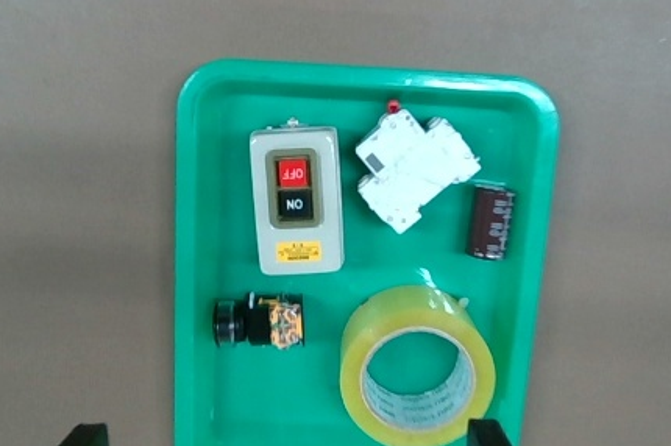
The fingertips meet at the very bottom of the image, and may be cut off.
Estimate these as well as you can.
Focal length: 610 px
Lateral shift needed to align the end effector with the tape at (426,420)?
right: 82 mm

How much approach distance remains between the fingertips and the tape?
275 mm

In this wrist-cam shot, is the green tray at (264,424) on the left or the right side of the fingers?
left

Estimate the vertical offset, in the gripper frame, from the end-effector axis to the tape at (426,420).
down: 123 mm

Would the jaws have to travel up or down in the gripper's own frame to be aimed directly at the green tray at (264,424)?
down

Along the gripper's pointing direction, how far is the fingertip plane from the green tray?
315 mm

